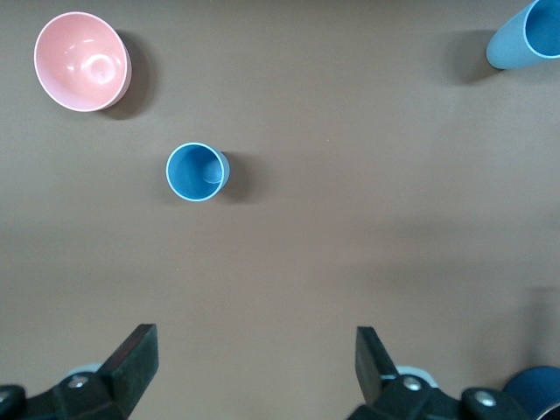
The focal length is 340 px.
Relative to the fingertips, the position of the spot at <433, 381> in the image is lower.
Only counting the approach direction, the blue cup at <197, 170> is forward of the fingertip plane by 0.40 m.
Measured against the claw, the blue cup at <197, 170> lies left.
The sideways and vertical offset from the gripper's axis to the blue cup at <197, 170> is 0.12 m to the left and 0.08 m up.
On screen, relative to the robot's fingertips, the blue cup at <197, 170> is higher.
